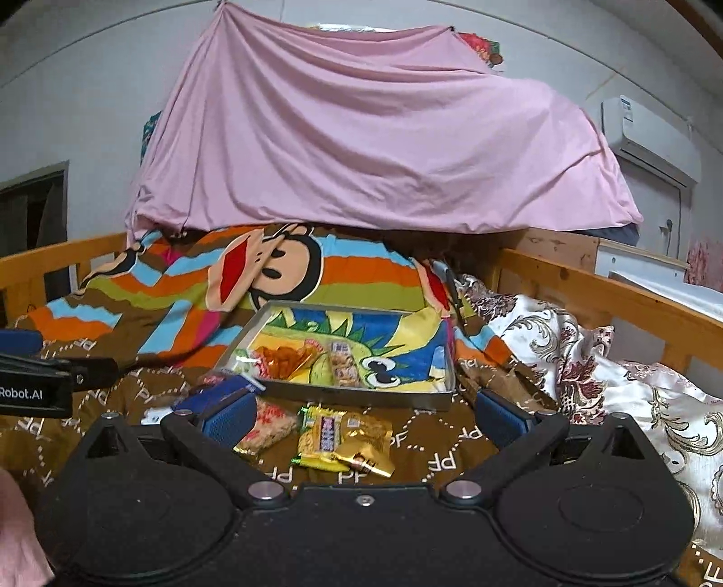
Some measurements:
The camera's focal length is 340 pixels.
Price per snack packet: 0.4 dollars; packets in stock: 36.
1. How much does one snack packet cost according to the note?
0.4 dollars
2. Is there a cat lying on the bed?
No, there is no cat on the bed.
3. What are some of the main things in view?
Tray, snack packets, blankets, pink sheet, air conditioner
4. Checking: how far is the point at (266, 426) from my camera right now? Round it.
~36 centimetres
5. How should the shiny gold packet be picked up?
Gently by its edge, without crushing it
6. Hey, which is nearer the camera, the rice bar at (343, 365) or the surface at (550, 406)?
The surface at (550, 406)
